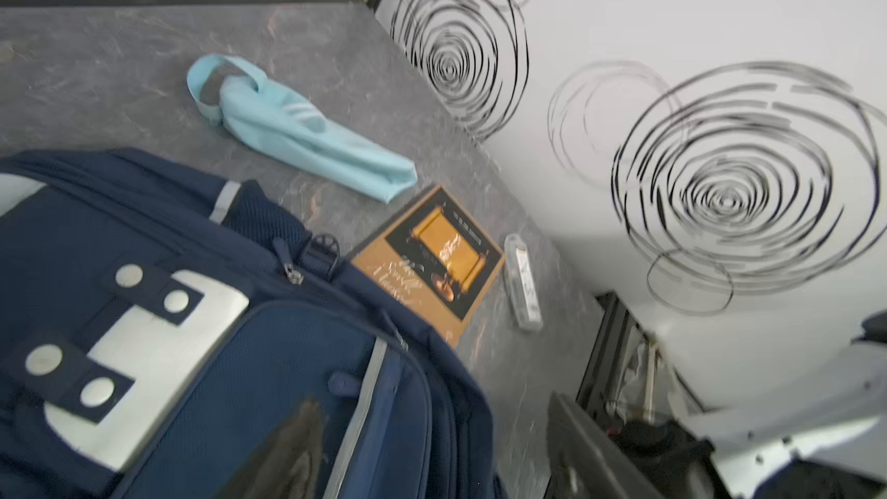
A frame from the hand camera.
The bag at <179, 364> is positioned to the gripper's left.
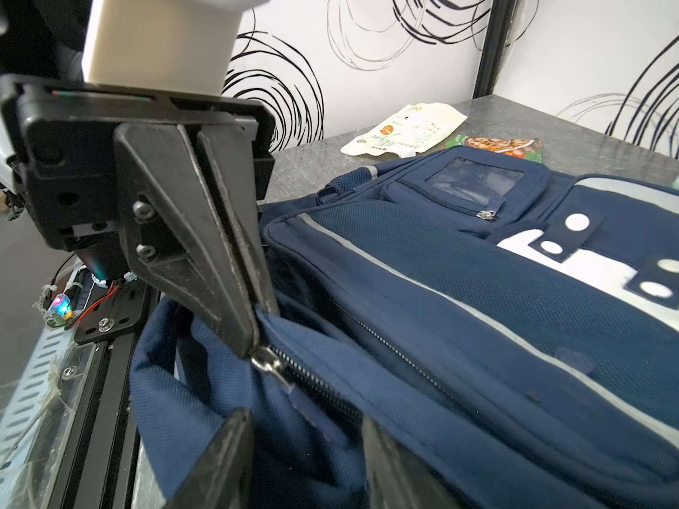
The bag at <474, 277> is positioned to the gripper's right.
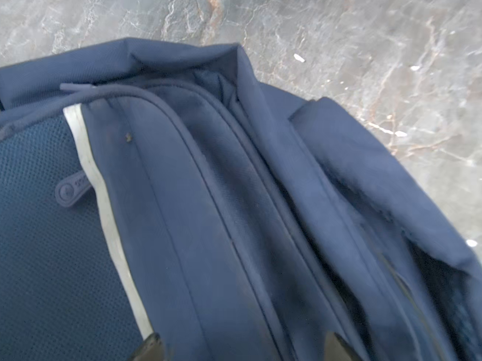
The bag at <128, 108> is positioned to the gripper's left.
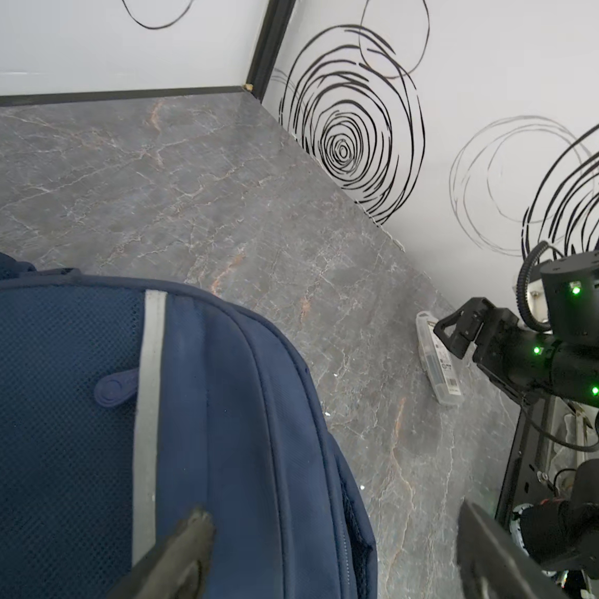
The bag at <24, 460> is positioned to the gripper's left.
